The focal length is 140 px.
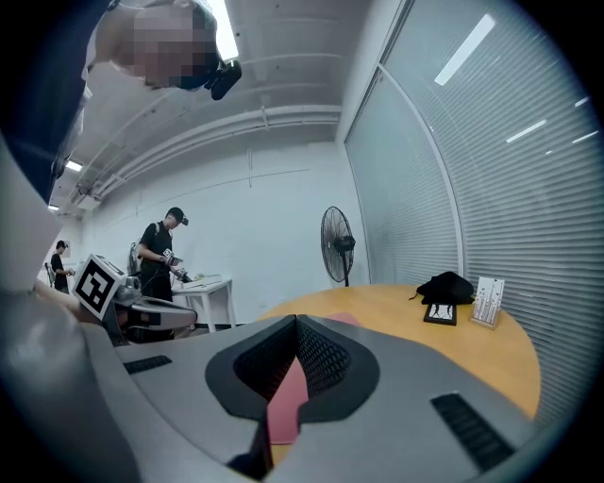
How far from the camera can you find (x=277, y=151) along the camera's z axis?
183.8cm

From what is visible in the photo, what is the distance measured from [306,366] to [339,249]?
1370 mm

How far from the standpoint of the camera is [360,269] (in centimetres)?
161.0

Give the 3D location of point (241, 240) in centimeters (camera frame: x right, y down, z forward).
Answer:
(-77.6, -8.7, 177.3)

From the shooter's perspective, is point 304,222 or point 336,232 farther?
point 304,222

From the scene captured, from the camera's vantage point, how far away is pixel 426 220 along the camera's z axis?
2.334 feet

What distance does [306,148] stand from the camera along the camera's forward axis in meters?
1.84

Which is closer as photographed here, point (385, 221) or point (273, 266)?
point (385, 221)

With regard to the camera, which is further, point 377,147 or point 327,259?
point 327,259

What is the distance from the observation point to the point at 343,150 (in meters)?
1.64

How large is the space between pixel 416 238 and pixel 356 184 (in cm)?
100.2

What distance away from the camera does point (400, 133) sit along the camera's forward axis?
2.355 ft

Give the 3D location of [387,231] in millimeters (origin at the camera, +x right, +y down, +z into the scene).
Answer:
(754, -133, 1133)

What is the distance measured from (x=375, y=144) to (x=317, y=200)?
0.94 metres

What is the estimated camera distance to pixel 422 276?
2.556 ft

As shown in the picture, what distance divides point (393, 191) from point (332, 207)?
603mm

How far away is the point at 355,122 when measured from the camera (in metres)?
1.20
